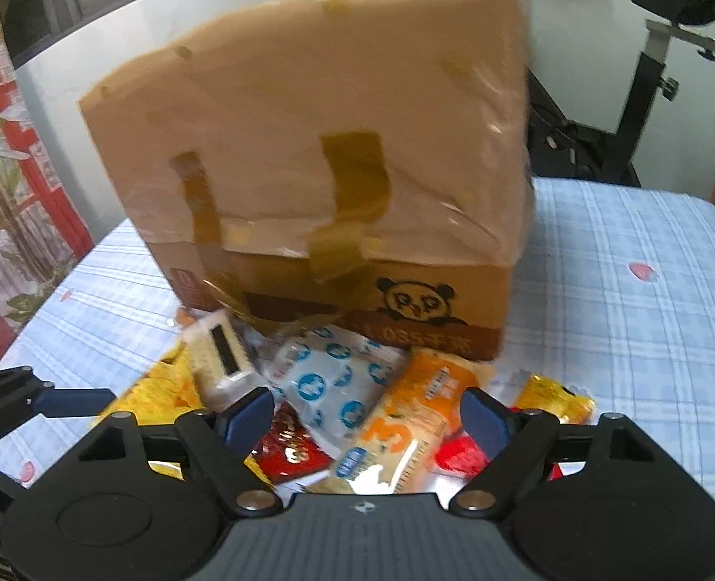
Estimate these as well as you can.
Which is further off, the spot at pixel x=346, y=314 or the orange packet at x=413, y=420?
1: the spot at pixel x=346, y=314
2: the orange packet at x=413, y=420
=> 1
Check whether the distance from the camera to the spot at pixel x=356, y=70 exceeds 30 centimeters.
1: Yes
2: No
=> 2
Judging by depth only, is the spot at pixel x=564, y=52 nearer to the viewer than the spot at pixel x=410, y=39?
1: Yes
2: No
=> 2
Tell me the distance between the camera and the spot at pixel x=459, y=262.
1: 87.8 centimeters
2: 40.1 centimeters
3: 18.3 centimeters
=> 3
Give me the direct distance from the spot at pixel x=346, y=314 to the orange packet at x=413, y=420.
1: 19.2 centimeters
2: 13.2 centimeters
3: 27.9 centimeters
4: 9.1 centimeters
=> 4
